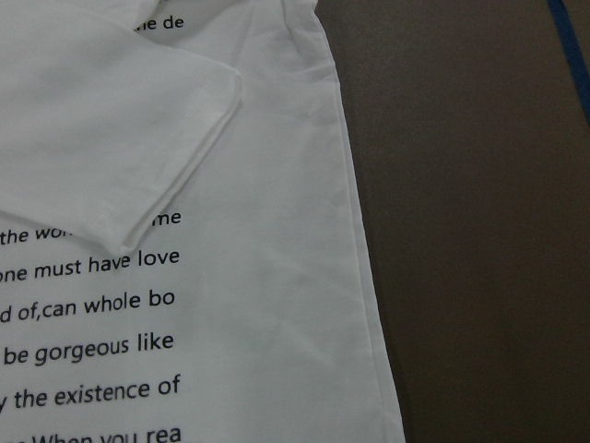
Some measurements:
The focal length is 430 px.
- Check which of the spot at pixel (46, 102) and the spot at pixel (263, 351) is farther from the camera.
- the spot at pixel (46, 102)
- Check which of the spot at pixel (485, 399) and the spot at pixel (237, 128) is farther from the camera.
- the spot at pixel (237, 128)
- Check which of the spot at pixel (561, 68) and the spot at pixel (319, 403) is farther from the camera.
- the spot at pixel (561, 68)
